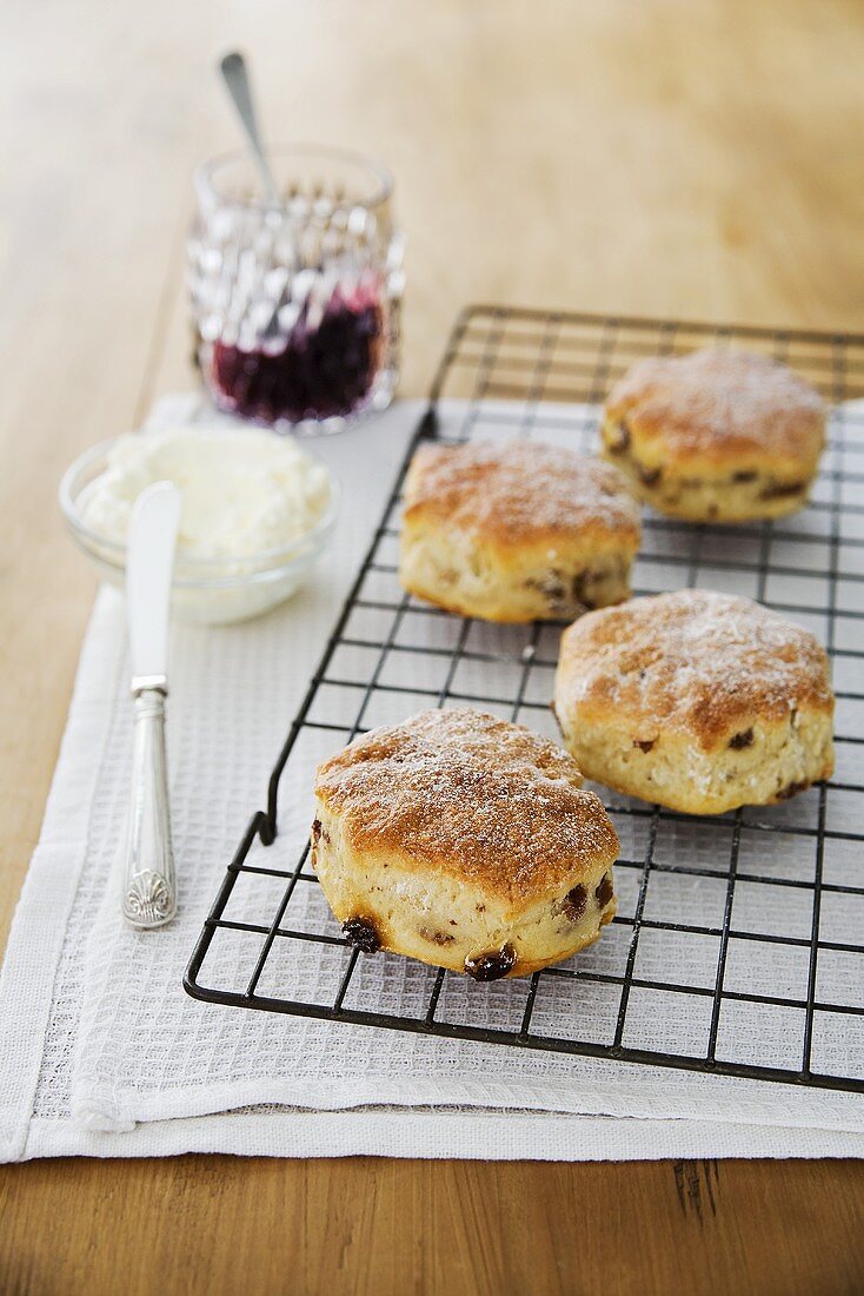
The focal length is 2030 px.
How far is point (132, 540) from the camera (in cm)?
56.4
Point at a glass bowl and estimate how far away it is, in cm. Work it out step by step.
Location: (197, 573)
Opposite edges: (62, 514), (300, 583)
Size in the image = √((300 - 62)² + (583 - 514)²) = 248 px
Real size ≈ 7.1 cm
Depth = focal length × real size / size in the image = 2030 × 7.1 / 248 = 58.1 cm
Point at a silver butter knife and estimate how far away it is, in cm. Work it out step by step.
Location: (151, 708)
Opposite edges: (146, 925), (158, 482)
Size in the image = √((158 - 146)² + (925 - 482)²) = 443 px
Real size ≈ 11.7 cm
Depth = focal length × real size / size in the image = 2030 × 11.7 / 443 = 53.6 cm
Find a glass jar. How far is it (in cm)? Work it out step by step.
Location: (297, 288)
Opposite edges: (286, 147), (307, 430)
Size in the image = √((307 - 286)² + (430 - 147)²) = 284 px
Real size ≈ 9.4 cm
Depth = focal length × real size / size in the image = 2030 × 9.4 / 284 = 67.2 cm
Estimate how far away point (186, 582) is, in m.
0.567
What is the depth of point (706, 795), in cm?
49.9
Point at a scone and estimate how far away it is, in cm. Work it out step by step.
Location: (463, 845)
Opposite edges: (314, 793), (613, 897)
Size in the image = √((613 - 314)² + (897 - 793)²) = 317 px
Real size ≈ 7.2 cm
Depth = focal length × real size / size in the image = 2030 × 7.2 / 317 = 46.1 cm
